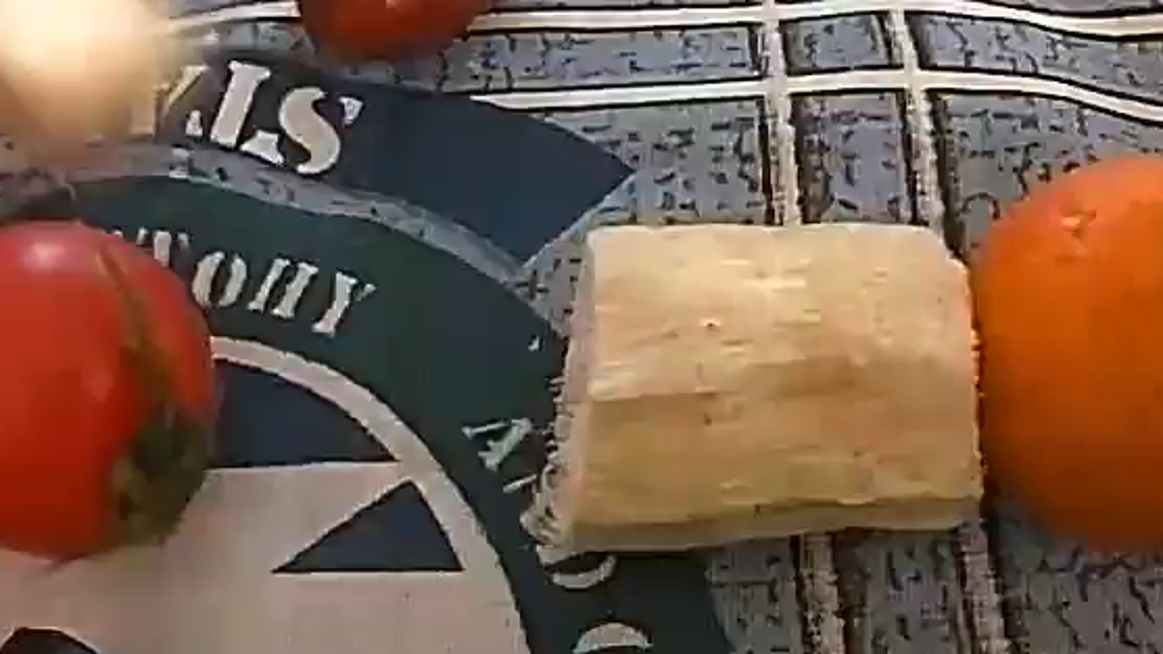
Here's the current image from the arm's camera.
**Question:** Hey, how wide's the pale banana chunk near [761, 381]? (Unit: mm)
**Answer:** around 34 mm

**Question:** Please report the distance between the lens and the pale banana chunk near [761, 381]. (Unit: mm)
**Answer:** around 102 mm

